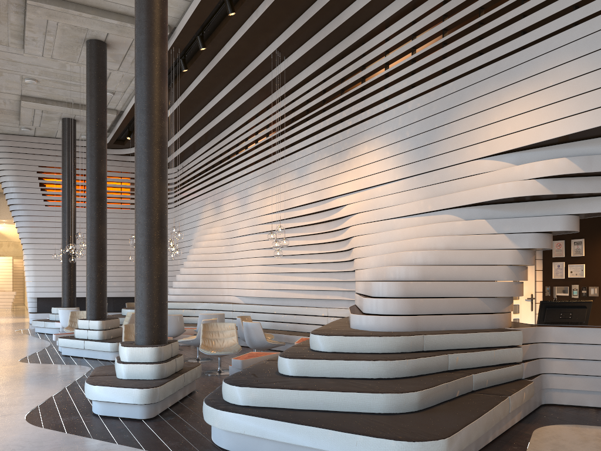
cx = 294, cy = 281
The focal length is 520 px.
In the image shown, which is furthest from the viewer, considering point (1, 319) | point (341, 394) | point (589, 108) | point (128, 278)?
point (1, 319)

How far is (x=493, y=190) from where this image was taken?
18.9ft

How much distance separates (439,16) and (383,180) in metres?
2.22

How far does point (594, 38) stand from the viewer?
4864 millimetres

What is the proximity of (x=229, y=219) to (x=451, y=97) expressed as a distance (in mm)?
7563

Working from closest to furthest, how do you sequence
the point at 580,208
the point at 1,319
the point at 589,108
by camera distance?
the point at 589,108, the point at 580,208, the point at 1,319

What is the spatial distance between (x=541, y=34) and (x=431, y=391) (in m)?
3.89

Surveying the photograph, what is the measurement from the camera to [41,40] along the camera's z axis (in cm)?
980

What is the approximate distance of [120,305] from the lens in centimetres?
1832

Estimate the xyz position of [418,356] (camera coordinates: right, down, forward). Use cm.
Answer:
(116, 70, 485)

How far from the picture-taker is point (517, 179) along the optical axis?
18.4 ft

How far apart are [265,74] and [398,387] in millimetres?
7991

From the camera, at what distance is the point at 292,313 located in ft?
36.0

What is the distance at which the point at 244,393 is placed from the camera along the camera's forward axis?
437 cm

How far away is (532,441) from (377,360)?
1.56 meters

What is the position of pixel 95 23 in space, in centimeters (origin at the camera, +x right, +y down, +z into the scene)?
(-353, -457, 918)

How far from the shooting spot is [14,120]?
49.7ft

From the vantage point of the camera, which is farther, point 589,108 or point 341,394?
point 589,108

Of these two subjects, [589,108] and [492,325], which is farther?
[492,325]

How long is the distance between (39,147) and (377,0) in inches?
528

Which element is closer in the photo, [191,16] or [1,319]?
[191,16]

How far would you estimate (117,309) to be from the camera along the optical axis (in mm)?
18304

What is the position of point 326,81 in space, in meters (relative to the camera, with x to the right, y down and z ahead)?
(0.57, -3.60, 9.30)
